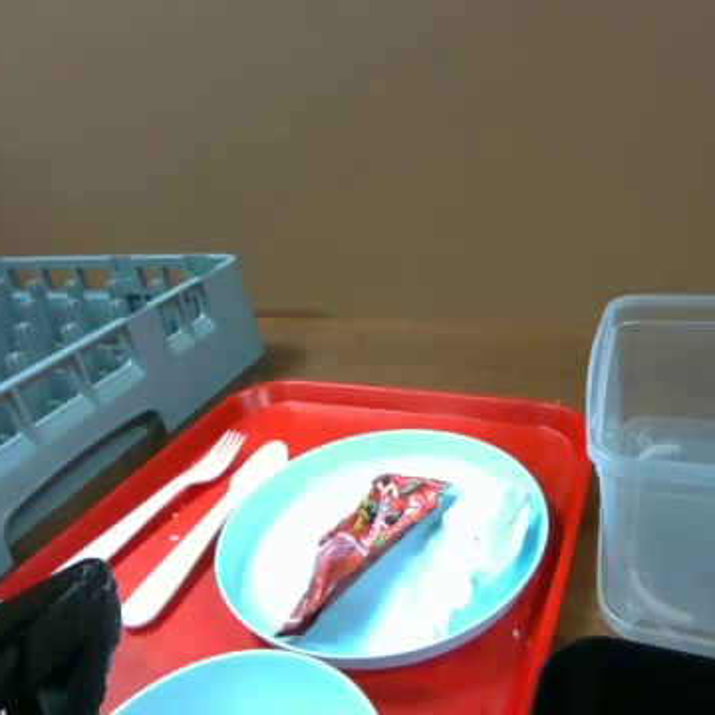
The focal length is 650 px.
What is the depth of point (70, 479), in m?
0.443
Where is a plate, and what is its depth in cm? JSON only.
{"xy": [392, 547], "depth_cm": 35.7}
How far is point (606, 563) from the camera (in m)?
0.312
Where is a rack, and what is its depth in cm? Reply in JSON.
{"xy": [16, 340], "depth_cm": 66.0}
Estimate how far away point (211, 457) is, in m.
0.466
